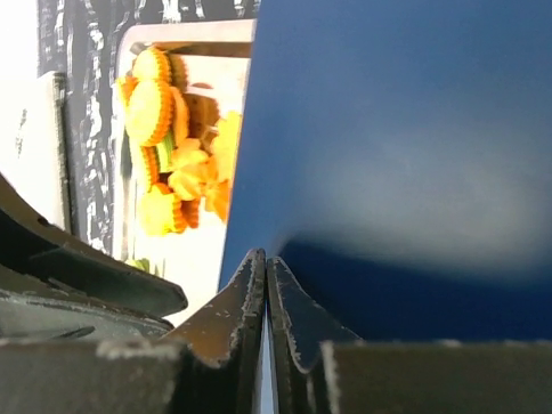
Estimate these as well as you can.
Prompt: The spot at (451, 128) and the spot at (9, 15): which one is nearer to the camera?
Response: The spot at (451, 128)

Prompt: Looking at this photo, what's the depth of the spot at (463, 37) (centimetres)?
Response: 10.3 cm

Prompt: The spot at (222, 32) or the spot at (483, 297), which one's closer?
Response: The spot at (483, 297)

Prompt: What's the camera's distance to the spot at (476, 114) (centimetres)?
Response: 10.1 cm

